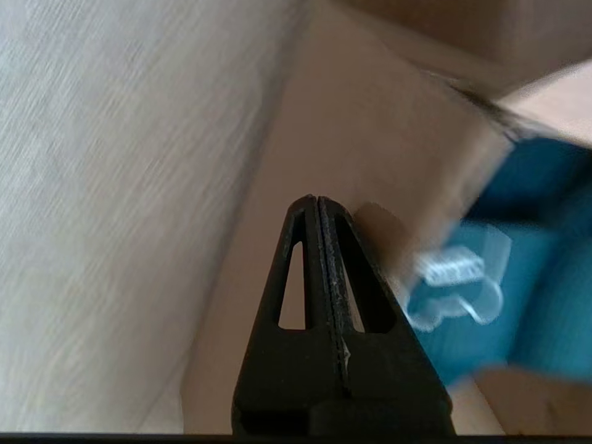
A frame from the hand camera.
Operator: Along the viewing direction, how far away is pixel (54,65) (cm)?
Robot: around 24.8 centimetres
Operator: Tell me if pixel (189,140) is farther away than pixel (9,151). True or false?
Robot: true
Operator: Camera-wise, pixel (65,28) or pixel (81,288), which is closer?
Robot: pixel (65,28)
Operator: how far is pixel (9,151) from pixel (103,218) in real life
I need it in cm.
Robot: around 7.5 centimetres
Operator: How far does the camera sit from pixel (200,177) (cm)?
Robot: around 31.9 centimetres
Operator: Guess how far pixel (103,218) is from the lens. I need it in cm.
Robot: around 30.0 centimetres
Operator: Pixel (65,28) from pixel (54,65), distance (cm)?
Robot: around 2.4 centimetres
